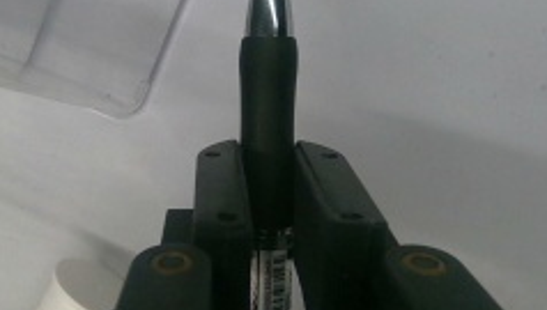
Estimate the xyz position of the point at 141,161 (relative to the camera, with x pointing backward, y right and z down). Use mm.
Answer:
(-151, -41, 2)

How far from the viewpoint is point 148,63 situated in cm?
15.0

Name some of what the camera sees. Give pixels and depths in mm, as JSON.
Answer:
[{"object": "white tube", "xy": [70, 297], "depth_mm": 124}, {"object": "black silver-tipped pen", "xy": [267, 72], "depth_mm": 81}]

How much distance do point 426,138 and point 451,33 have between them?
30 millimetres

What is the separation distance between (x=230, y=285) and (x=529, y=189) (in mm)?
102

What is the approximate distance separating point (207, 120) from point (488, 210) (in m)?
0.081

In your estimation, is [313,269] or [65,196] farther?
[65,196]

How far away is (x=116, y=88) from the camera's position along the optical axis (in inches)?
5.66

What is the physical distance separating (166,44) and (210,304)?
0.353ft

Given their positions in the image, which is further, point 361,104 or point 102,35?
point 361,104

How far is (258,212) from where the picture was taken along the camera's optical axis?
0.281 ft

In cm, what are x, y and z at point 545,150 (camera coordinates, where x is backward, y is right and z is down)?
(-14.1, 7.1, -0.1)

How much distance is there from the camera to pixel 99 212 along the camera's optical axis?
0.152 metres

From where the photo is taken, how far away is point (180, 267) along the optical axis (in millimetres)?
65

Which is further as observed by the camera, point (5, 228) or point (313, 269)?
point (5, 228)

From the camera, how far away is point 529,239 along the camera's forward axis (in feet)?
0.461

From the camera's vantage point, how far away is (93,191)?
0.500 feet

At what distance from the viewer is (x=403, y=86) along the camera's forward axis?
0.145m
